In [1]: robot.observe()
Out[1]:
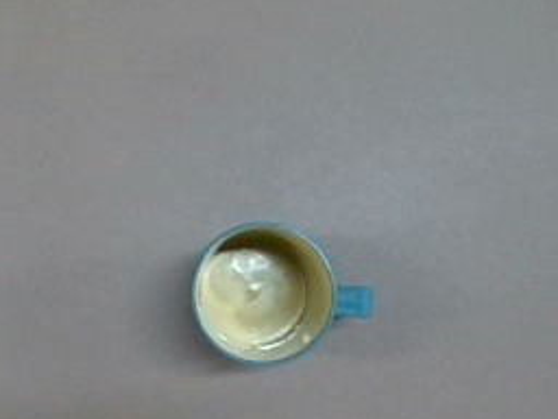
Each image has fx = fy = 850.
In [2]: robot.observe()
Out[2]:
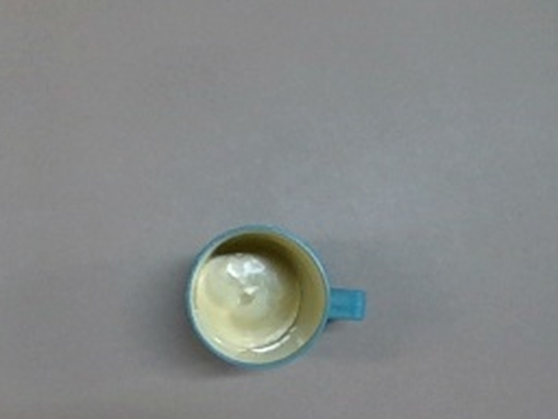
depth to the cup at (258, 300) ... 57.0 centimeters
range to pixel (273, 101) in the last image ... 58.6 centimeters
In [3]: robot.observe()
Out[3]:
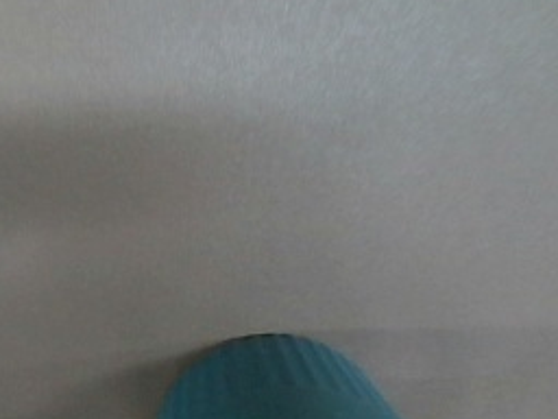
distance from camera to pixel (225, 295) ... 23.9 centimeters
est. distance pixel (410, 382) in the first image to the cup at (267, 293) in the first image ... 11.4 centimeters
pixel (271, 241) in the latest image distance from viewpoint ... 23.9 centimeters
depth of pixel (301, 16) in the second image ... 59.4 centimeters
